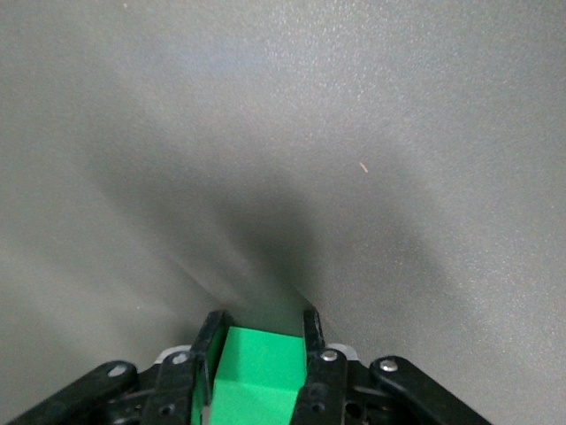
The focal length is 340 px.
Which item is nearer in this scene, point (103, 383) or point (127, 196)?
point (103, 383)

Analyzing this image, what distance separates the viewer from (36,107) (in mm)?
136

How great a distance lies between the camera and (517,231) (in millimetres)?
133

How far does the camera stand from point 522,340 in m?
0.145

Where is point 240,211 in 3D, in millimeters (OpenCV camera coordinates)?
(-19, -2, 140)

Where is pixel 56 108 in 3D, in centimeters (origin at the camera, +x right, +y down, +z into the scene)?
(-9.1, -4.3, 13.5)

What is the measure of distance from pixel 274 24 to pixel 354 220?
78 mm

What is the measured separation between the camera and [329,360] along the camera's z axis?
0.115m

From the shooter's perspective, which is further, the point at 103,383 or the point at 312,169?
the point at 312,169

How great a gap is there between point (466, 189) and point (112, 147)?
14.0 cm

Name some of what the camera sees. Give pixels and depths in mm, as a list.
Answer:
- green cube (256, 376): 125 mm

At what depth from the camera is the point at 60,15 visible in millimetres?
126

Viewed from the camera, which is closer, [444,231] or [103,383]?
[103,383]

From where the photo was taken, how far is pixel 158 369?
0.116 meters

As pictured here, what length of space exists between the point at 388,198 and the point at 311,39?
2.57 inches

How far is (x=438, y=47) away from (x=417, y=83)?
13mm

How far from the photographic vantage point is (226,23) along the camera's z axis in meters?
0.122

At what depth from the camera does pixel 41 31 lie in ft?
0.420
